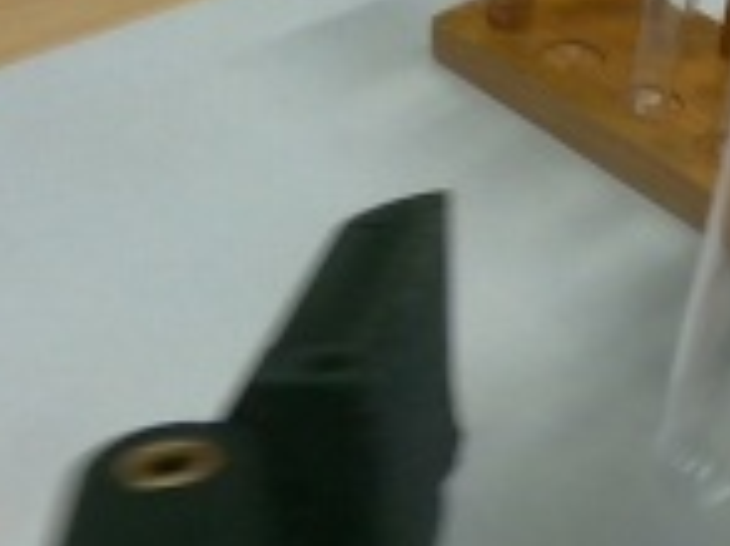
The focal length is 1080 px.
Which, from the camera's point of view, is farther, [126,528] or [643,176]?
[643,176]

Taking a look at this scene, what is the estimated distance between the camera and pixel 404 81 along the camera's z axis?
33.1 cm

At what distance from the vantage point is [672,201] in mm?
277

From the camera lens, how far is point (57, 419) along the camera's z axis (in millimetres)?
246

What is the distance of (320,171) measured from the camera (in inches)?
11.86

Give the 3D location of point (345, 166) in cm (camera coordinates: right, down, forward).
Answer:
(-0.4, -2.9, 30.2)

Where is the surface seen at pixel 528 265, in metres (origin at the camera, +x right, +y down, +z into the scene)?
(0.042, -0.002, 0.269)

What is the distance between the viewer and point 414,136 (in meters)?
0.31

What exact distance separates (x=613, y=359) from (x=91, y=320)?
0.12 m

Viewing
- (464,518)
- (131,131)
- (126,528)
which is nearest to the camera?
(126,528)

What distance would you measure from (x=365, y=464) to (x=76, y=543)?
0.02 metres

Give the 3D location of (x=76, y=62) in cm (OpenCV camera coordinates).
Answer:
(-8.5, -6.4, 34.6)

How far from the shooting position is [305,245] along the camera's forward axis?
280mm

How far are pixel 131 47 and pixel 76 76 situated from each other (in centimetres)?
2.1

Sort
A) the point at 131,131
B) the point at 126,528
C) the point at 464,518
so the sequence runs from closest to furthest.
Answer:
the point at 126,528, the point at 464,518, the point at 131,131

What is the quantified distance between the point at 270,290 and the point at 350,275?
0.18m

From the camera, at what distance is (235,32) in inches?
13.98

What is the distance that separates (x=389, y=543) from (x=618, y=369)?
0.556ft

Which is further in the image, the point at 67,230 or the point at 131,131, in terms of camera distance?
the point at 131,131

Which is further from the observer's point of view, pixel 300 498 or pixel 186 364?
pixel 186 364

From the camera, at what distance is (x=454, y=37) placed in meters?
0.32

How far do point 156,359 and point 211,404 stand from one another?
19 millimetres

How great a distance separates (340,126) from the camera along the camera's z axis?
0.32 meters
